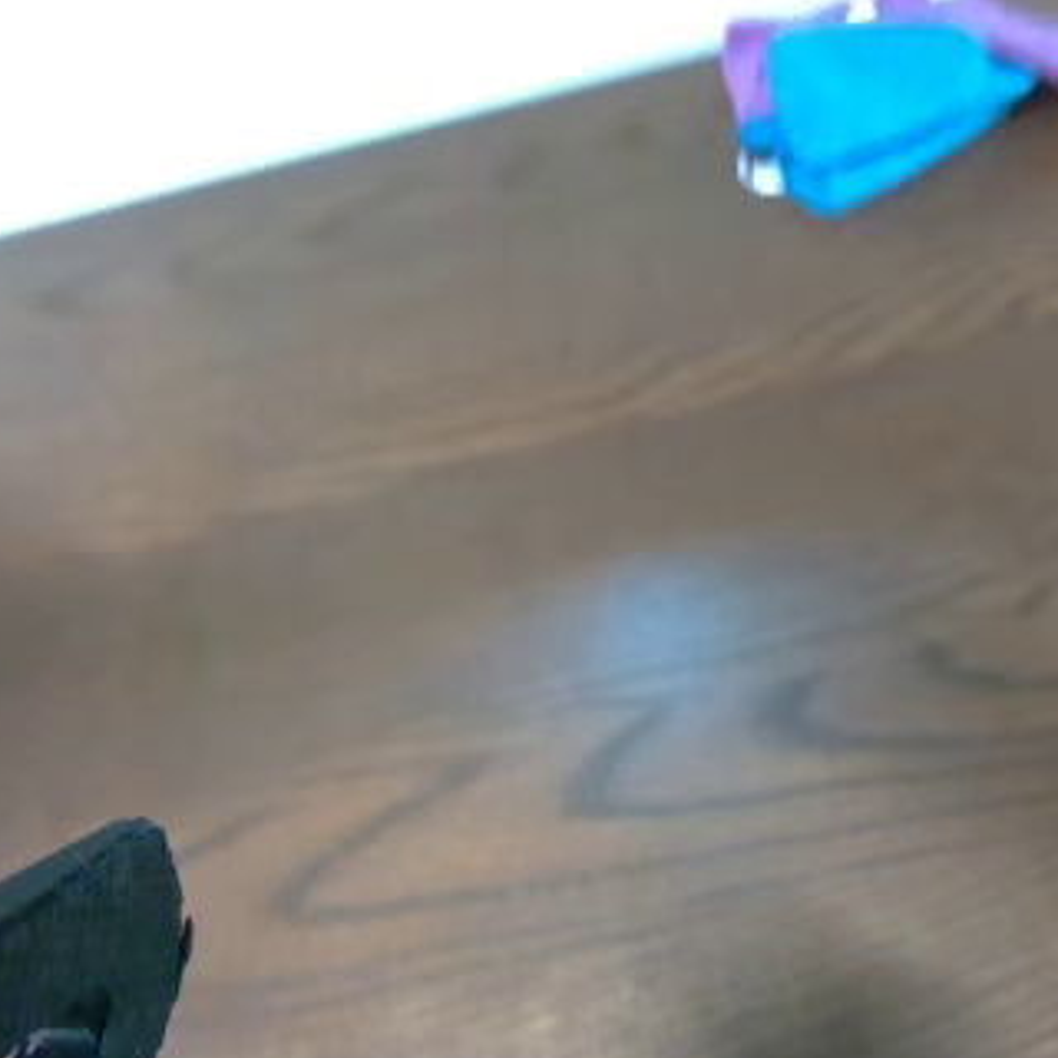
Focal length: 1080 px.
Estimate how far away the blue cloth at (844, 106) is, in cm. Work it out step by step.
Real size ≈ 13.8 cm
Opposite edges: (769, 153), (963, 33)
Size in pixels = √((963 − 769)² + (153 − 33)²) = 228 px
Depth = focal length × real size ÷ size in pixels = 1080 × 13.8 ÷ 228 = 65.4 cm
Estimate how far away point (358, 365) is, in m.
0.667
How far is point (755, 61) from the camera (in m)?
0.766
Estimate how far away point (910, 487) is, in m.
0.554
